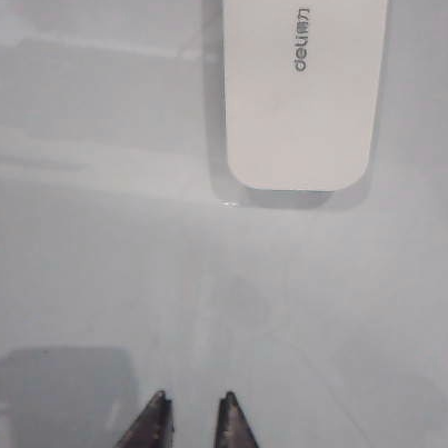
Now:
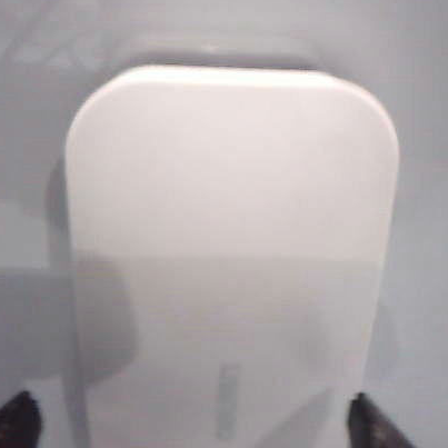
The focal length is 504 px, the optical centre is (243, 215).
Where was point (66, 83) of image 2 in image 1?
out of view
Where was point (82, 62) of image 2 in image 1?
out of view
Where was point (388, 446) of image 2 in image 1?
on the gripper
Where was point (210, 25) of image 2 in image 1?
out of view
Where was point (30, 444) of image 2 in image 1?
on the gripper
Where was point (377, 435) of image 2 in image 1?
on the gripper
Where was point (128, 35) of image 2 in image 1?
out of view
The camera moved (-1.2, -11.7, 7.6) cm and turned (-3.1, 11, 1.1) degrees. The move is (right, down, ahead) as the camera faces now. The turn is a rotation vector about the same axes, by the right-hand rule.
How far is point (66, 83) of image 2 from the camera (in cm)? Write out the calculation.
Match in image 1: out of view, so can't triangulate
Depth by eye ~ 10.8 cm
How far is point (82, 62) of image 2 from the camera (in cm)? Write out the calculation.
Match in image 1: out of view, so can't triangulate
Depth by eye ~ 10.7 cm
